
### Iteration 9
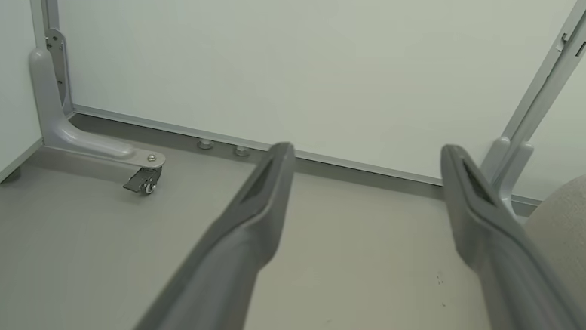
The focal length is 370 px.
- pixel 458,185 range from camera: 8.6 centimetres
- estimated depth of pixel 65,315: 59.3 centimetres
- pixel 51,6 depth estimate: 71.2 centimetres
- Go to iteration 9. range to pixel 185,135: 96.5 centimetres
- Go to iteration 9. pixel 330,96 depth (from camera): 78.2 centimetres

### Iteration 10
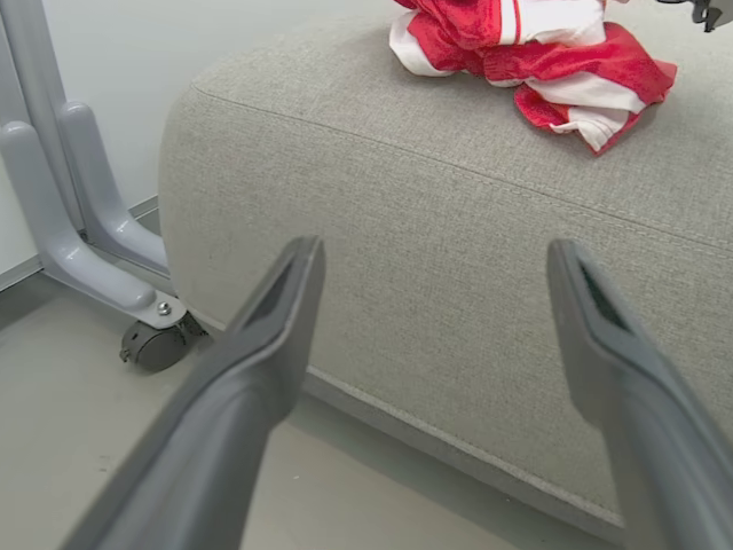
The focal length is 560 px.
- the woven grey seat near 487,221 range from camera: 34.5 centimetres
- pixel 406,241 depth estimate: 37.2 centimetres
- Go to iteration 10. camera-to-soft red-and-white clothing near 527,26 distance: 34.4 centimetres
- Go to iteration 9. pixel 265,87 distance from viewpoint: 78.2 centimetres

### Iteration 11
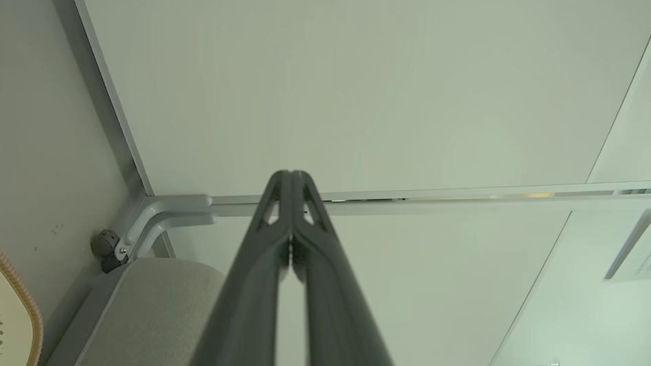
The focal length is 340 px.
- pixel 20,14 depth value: 50.8 centimetres
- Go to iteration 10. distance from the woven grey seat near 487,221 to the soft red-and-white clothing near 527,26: 13.1 centimetres
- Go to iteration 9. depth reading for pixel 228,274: 7.6 centimetres
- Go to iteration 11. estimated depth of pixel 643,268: 116.3 centimetres
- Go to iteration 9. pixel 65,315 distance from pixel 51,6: 52.8 centimetres
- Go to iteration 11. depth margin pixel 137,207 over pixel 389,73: 21.1 centimetres
